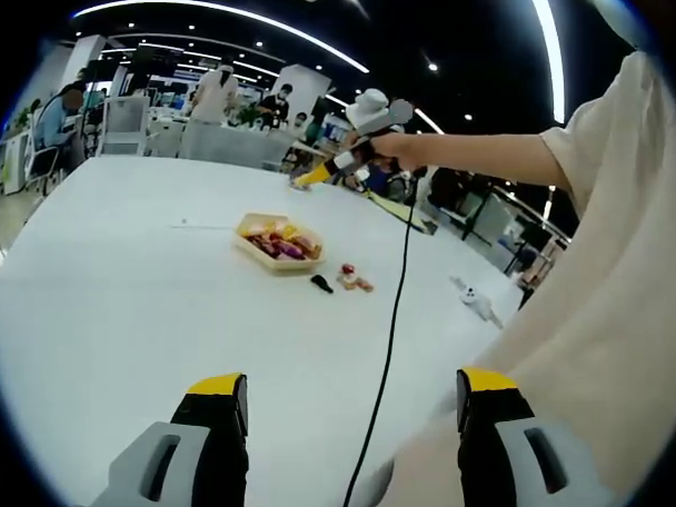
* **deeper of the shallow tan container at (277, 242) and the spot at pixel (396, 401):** The shallow tan container at (277, 242).
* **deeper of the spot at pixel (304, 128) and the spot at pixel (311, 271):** The spot at pixel (304, 128).
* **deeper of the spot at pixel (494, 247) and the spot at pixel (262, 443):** The spot at pixel (494, 247).
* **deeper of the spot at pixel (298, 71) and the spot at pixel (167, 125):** The spot at pixel (298, 71).
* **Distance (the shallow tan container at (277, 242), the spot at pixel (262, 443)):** 15 in.
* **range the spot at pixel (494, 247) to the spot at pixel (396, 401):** 210 in.
